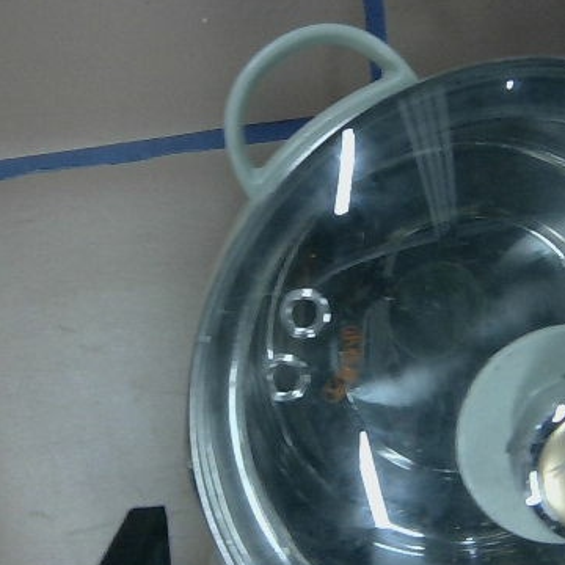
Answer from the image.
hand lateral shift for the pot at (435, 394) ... Right 38 mm.
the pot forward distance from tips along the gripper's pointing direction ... 185 mm.
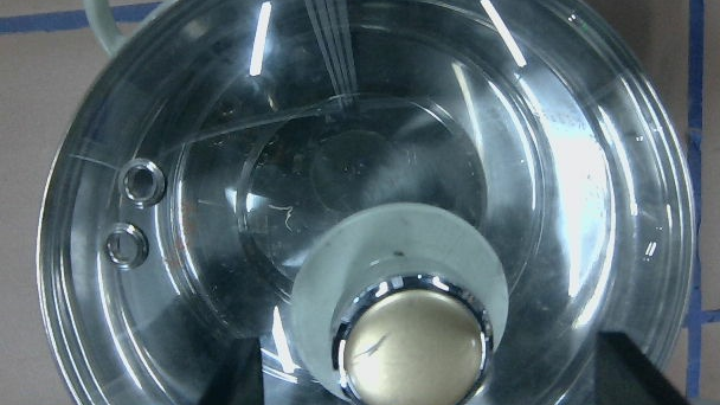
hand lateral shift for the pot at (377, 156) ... Left 15 mm.
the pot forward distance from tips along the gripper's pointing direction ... 137 mm.
